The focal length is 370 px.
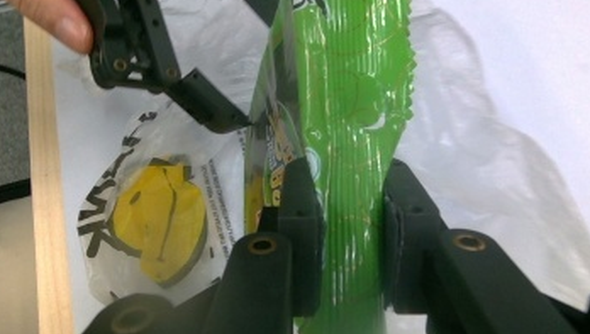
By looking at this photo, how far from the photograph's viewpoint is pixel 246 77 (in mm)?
305

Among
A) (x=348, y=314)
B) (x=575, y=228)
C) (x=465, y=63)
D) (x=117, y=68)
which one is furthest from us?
(x=465, y=63)

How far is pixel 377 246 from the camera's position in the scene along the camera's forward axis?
3.39 inches

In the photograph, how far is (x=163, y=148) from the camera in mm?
238

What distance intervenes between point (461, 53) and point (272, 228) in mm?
294

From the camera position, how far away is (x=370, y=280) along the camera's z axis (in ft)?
0.282

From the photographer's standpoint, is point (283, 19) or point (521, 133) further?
point (521, 133)

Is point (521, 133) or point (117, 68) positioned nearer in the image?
point (117, 68)

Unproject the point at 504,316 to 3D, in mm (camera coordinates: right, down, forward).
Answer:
(30, 21, 51)

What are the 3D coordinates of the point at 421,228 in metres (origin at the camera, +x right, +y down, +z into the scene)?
(0.026, 0.013, 0.075)

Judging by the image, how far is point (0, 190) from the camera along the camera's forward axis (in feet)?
1.556

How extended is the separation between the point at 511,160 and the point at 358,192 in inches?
9.92

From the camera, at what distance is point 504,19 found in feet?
1.047

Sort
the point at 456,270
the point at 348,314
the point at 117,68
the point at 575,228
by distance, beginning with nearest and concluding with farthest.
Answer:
the point at 456,270
the point at 348,314
the point at 117,68
the point at 575,228

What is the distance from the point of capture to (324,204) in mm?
87

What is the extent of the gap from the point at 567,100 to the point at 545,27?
0.234ft

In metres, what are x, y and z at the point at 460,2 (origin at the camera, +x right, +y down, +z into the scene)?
(0.150, -0.149, 0.325)

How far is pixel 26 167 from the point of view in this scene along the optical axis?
102.9 cm

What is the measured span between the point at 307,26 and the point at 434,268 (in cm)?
6.3

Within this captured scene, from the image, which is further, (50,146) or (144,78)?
(50,146)

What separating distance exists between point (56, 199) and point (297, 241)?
0.969 feet

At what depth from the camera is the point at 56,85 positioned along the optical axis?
1.025ft
